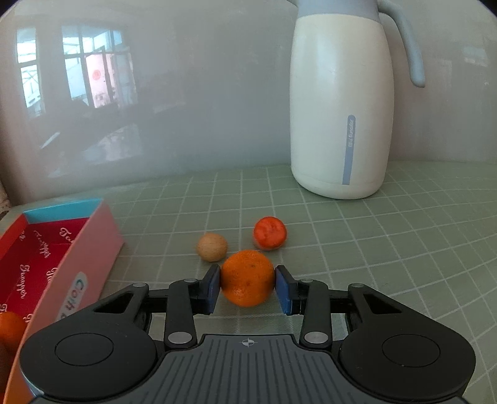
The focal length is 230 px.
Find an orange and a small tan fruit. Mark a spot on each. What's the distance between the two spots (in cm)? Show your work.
Orange: at (247, 274), depth ≈ 13.2 cm
Small tan fruit: at (213, 246), depth ≈ 19.2 cm
Gap in the image plane ≈ 3.0 cm
Depth gap = 19.2 - 13.2 = 6.0 cm
Straight-line distance = sqrt(gap in the image plane^2 + depth gap^2) = sqrt(3.0^2 + 6.0^2) = 6.7 cm
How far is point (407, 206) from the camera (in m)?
0.234
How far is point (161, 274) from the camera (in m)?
0.193
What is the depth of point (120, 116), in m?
0.324
